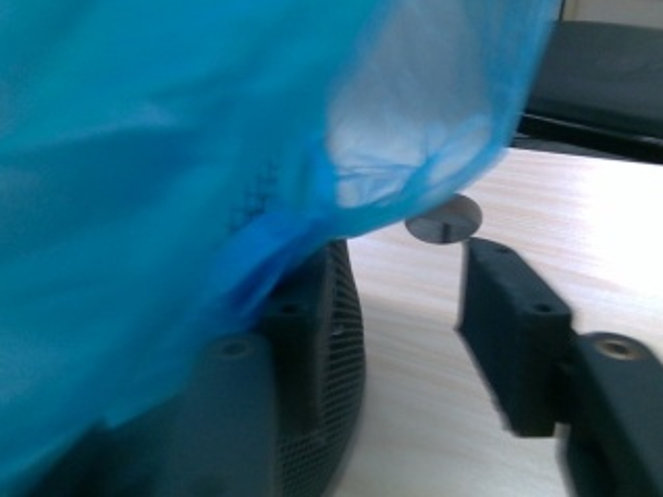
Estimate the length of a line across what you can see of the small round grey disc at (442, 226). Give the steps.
Actual size: about 4.5 cm
Edge pixels: (418, 239), (478, 209)
Size in the image = sqrt((478 - 418)^2 + (239 - 209)^2) = 67 px
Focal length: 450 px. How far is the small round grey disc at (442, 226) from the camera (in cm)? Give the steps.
Depth = focal length * actual size / size in the image = 450 * 4.5 / 67 = 30.2 cm
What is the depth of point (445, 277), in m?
0.257
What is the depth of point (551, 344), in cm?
7.3
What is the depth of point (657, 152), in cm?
71.2
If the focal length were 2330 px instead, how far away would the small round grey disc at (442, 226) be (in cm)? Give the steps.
Depth = focal length * actual size / size in the image = 2330 * 4.5 / 67 = 156.5 cm
